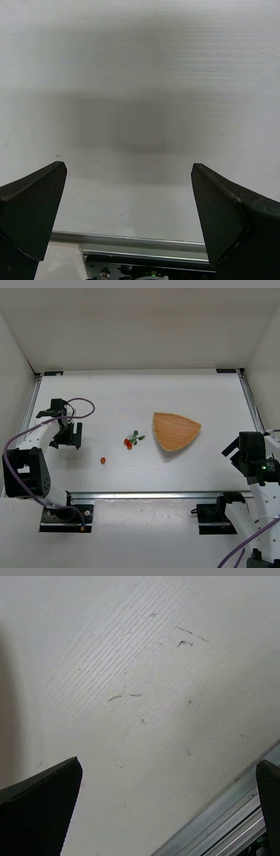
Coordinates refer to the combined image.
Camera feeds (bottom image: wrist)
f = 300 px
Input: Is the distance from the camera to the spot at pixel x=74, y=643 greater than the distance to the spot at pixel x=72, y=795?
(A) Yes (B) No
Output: A
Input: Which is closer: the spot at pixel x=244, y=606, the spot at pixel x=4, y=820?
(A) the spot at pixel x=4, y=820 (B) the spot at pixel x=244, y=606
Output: A
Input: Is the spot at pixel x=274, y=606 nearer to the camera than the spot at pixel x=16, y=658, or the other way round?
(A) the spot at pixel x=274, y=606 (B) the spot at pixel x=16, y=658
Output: A
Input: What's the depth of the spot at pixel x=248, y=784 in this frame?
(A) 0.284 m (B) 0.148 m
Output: A
